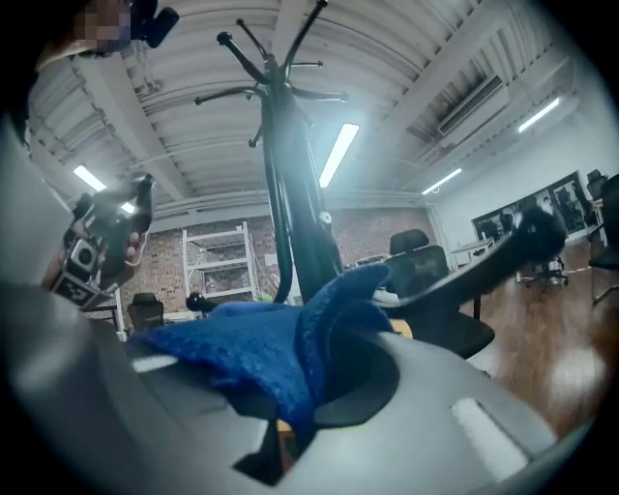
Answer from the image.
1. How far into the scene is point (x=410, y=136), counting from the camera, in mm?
2028 millimetres
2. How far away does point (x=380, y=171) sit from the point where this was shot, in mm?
3042 millimetres
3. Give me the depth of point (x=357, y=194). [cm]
317 centimetres
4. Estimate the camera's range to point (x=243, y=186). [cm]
269 centimetres
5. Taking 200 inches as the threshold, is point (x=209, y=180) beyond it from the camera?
no
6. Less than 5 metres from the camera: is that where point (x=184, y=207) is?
yes
